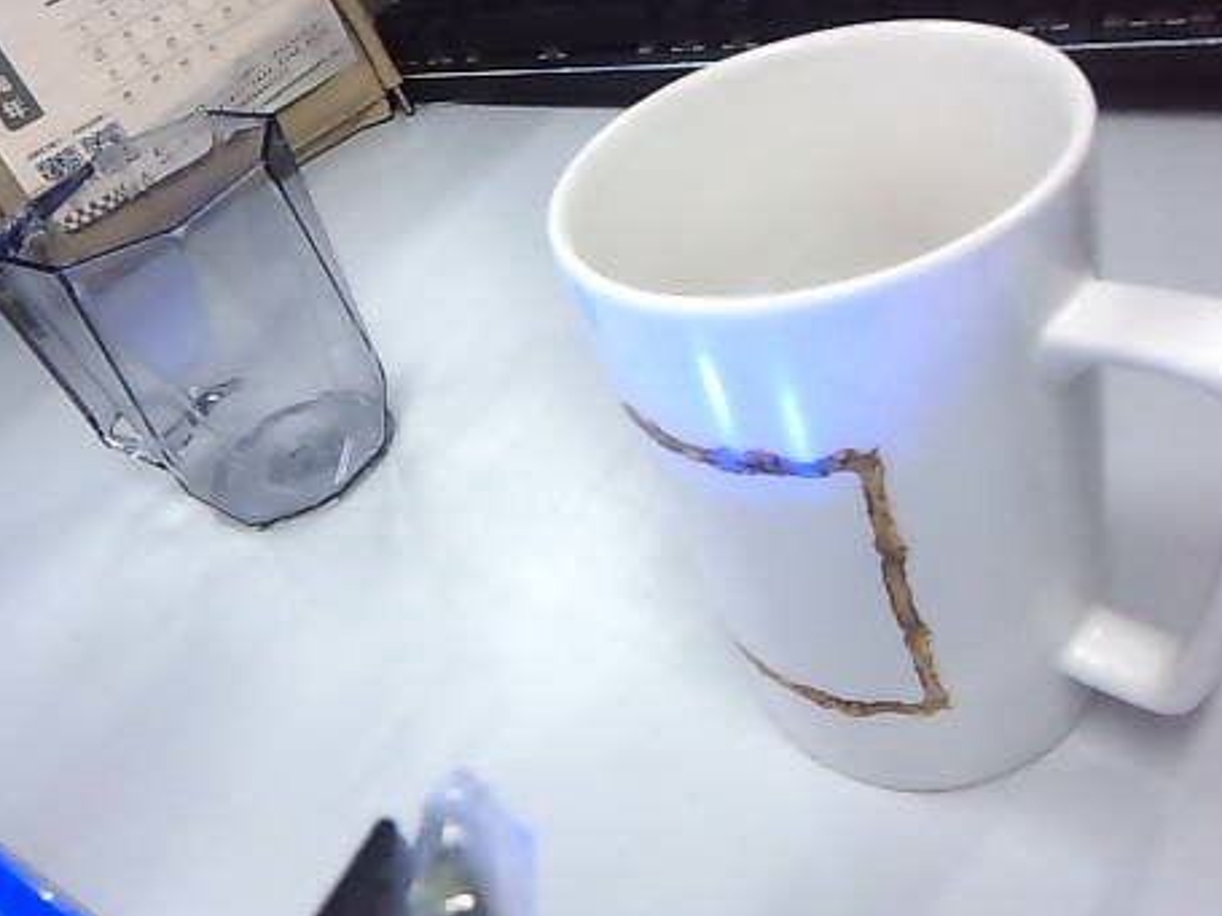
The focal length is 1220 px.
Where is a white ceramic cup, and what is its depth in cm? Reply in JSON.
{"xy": [858, 390], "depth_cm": 16.7}
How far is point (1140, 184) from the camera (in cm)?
35.4
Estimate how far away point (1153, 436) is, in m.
0.280
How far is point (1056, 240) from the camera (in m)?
0.162
